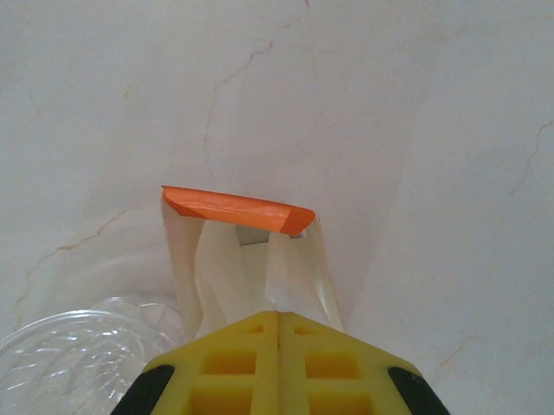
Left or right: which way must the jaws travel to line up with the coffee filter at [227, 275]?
Left.
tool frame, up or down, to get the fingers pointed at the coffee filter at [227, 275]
You'd move down.
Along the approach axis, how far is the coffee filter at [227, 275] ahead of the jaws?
4.4 in from the fingertips.
